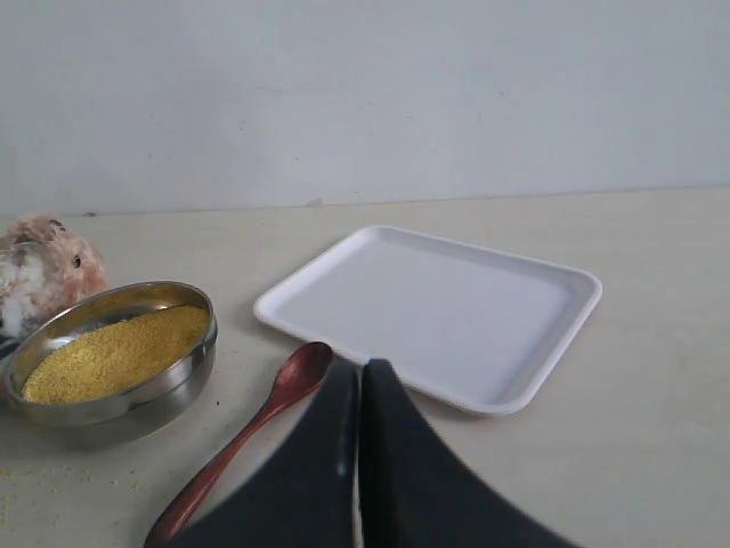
What horizontal-and-vertical displacement aligns the gripper with the metal bowl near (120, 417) in inches?
Answer: 5.8 inches to the left, then 5.9 inches down.
How far must I push the gripper forward so the fingertips line up with the white tray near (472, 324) in inches?
Answer: 12.0 inches.
How far ahead along the tool axis is the metal bowl from the TCP in inches?
Answer: 7.7 inches.
Where does the white tray sit, left or right, with respect to the gripper?
Answer: Right.
